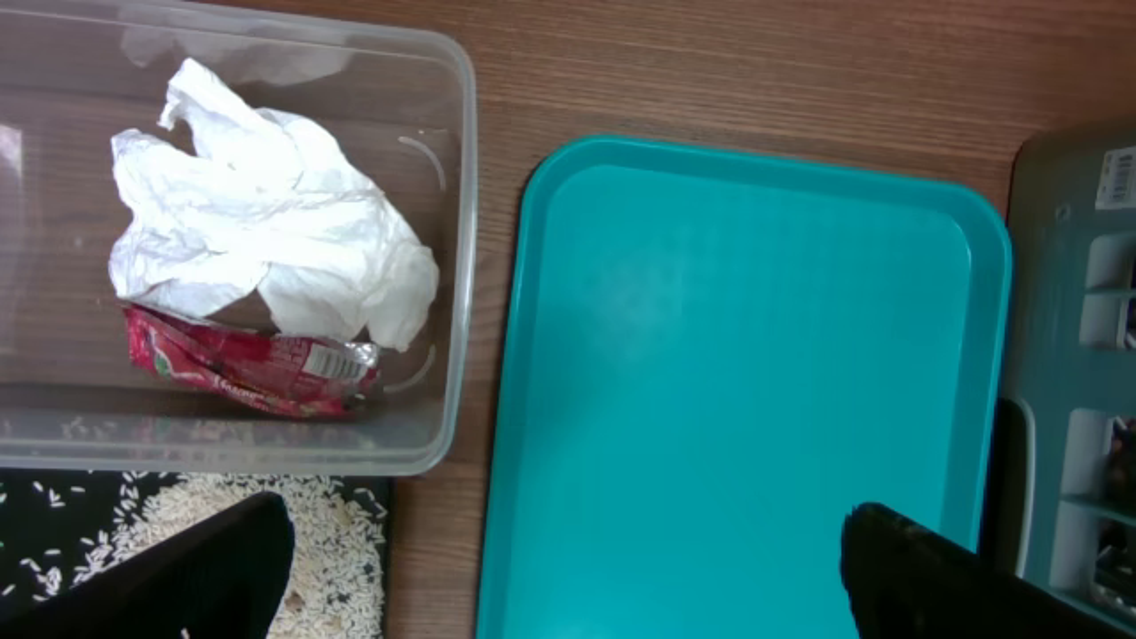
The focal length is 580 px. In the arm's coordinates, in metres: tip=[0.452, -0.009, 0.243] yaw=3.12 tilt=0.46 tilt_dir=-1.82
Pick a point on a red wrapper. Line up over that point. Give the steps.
Red wrapper: at (290, 375)
Where the gripper would land: (519, 375)
Offset right in the image: about -0.123 m
Offset up in the image: about 0.001 m
Image right, in the arm's axes = (cos(yaw), sin(yaw)) = (cos(3.12), sin(3.12)) = (-1.000, 0.022)
Image up, in the arm's axes = (-sin(yaw), cos(yaw)) = (-0.022, -1.000)
Move = offset right * image right + offset up * image up = -0.123 * (-1.000, 0.022) + 0.001 * (-0.022, -1.000) = (0.123, -0.004) m
New position = tip + move = (0.452, -0.009) + (0.123, -0.004) = (0.575, -0.013) m
Distance to move = sqrt(0.123^2 + (-0.004)^2) = 0.123 m
Lined up before the move (within 0.02 m)? 0.123 >= 0.02, so no
